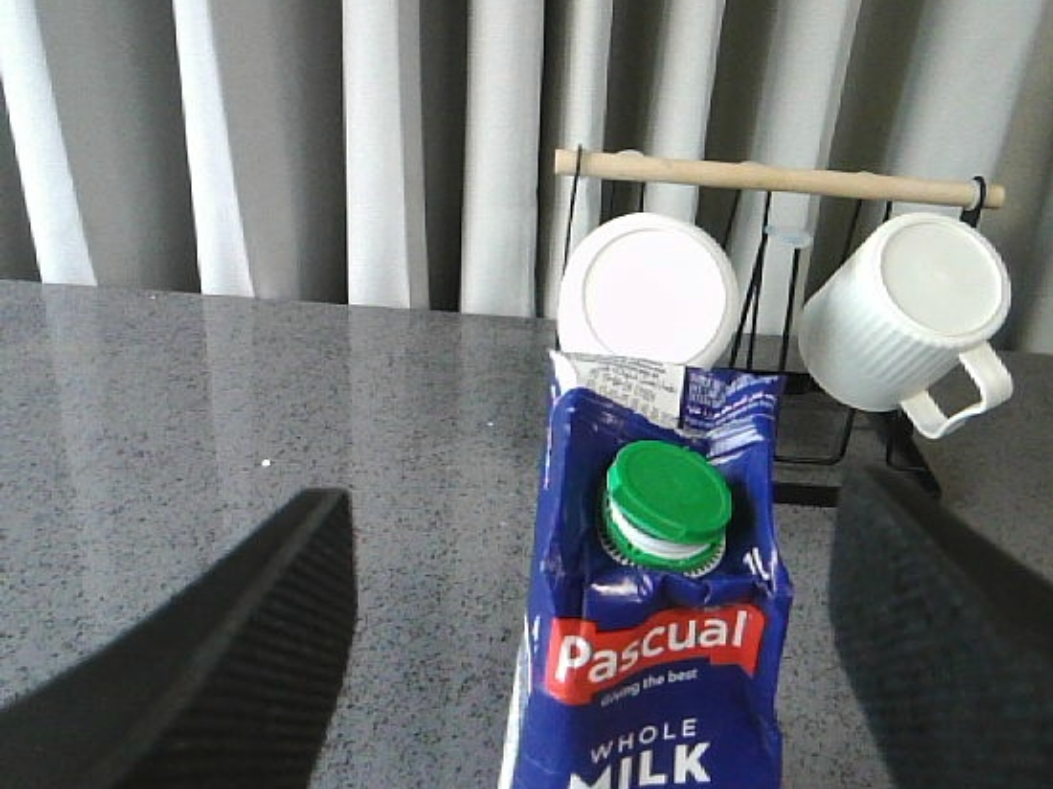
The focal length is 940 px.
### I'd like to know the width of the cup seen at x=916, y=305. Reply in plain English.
Width-wise, the cup seen at x=916, y=305 comes in at 98 millimeters.

